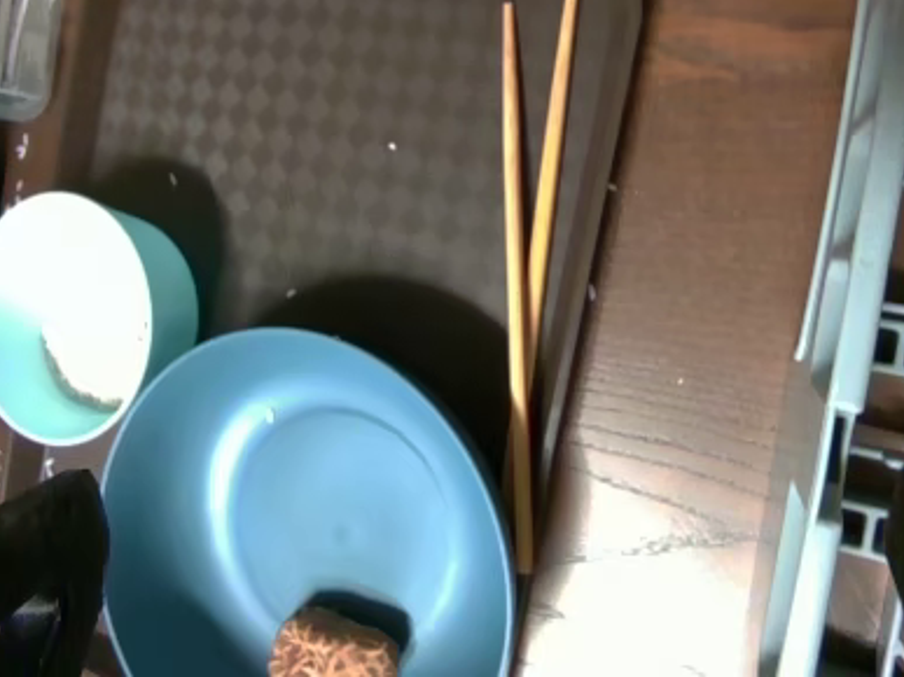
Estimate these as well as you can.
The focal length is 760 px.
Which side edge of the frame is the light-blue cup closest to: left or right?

left

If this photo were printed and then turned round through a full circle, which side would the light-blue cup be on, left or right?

left

